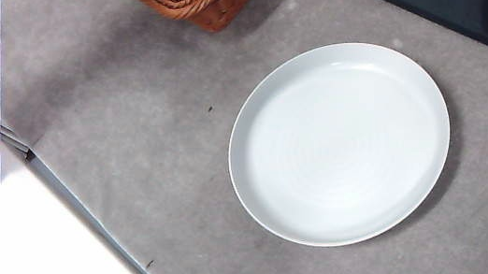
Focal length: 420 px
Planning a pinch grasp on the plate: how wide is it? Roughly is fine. 19 cm
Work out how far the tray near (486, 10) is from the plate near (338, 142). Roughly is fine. Somewhere around 17 cm.
